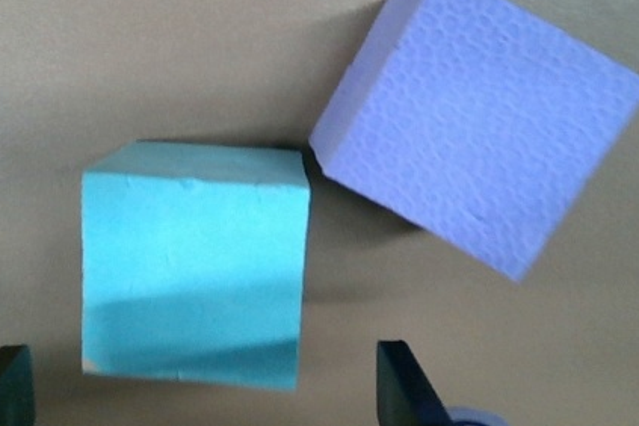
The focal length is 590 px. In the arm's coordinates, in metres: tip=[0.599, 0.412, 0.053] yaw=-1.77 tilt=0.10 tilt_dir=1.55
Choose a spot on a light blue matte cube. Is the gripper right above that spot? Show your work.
Light blue matte cube: pixel (192, 228)
Where the gripper would land: (206, 349)
Error right in the image ≈ -0.003 m
Error up in the image ≈ 0.035 m
Image right, in the arm's axes = (cos(yaw), sin(yaw)) = (cos(-1.77), sin(-1.77)) = (-0.198, -0.980)
Image up, in the arm's axes = (-sin(yaw), cos(yaw)) = (0.980, -0.198)
Move = error right × image right + error up × image up = -0.003 × (-0.198, -0.980) + 0.035 × (0.980, -0.198) = (0.035, -0.004) m
Target = tip + move = (0.599, 0.412) + (0.035, -0.004) = (0.634, 0.408) m
Length of the move = √(0.035² + (-0.004)²) = 0.035 m
Lined up (within 0.02 m)? 0.035 ≥ 0.02, so no
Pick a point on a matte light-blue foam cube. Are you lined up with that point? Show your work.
Matte light-blue foam cube: pixel (472, 118)
Where the gripper would land: (206, 349)
Error right in the image ≈ 0.069 m
Error up in the image ≈ 0.065 m
Image right, in the arm's axes = (cos(yaw), sin(yaw)) = (cos(-1.77), sin(-1.77)) = (-0.198, -0.980)
Image up, in the arm's axes = (-sin(yaw), cos(yaw)) = (0.980, -0.198)
Move = error right × image right + error up × image up = 0.069 × (-0.198, -0.980) + 0.065 × (0.980, -0.198) = (0.050, -0.080) m
Target = tip + move = (0.599, 0.412) + (0.050, -0.080) = (0.649, 0.332) m
Length of the move = √(0.050² + (-0.080)²) = 0.094 m
Lined up (within 0.02 m)? 0.094 ≥ 0.02, so no
